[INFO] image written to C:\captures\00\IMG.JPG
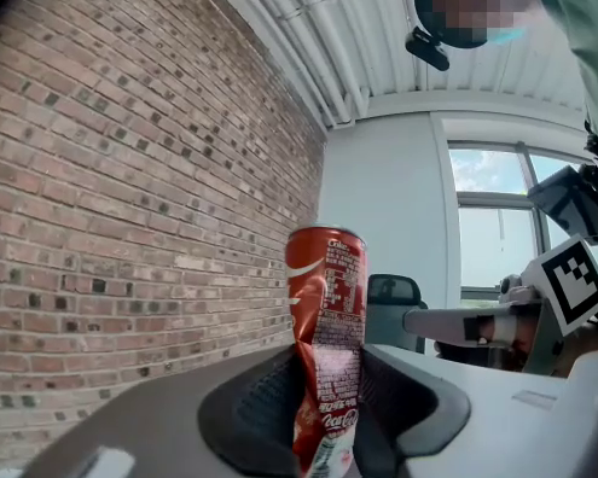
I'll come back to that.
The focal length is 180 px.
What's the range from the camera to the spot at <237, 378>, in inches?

2.1 inches

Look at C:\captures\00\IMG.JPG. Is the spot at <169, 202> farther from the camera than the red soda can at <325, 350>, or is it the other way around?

the spot at <169, 202>

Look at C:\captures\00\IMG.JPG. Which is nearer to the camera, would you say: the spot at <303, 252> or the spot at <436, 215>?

the spot at <303, 252>

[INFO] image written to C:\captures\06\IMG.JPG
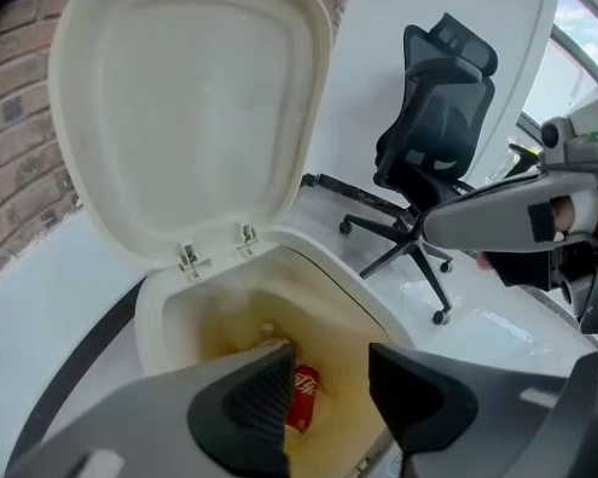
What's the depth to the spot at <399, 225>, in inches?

36.1 inches

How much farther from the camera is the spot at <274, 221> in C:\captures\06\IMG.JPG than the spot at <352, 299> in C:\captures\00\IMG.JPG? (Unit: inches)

5.2 inches

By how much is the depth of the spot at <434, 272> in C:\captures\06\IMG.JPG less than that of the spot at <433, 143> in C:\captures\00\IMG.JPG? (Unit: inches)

24.3 inches

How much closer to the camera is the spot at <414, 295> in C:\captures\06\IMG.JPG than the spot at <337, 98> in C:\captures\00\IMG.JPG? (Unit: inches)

22.7 inches

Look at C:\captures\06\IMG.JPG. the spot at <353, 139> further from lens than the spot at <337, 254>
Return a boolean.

true

